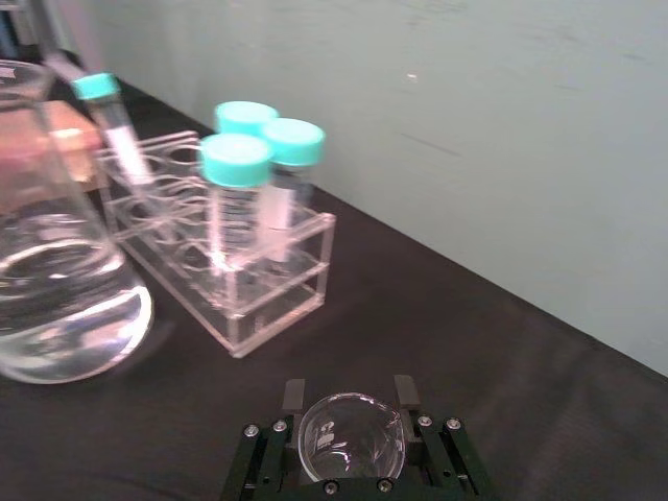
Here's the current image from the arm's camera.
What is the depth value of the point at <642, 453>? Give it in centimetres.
22.9 centimetres
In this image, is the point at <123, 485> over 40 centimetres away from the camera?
no
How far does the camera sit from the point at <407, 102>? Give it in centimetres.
36.9 centimetres
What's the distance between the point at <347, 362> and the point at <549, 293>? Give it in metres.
0.225 metres
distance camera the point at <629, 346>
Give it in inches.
13.7 inches
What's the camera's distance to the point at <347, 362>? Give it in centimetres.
25.6 centimetres
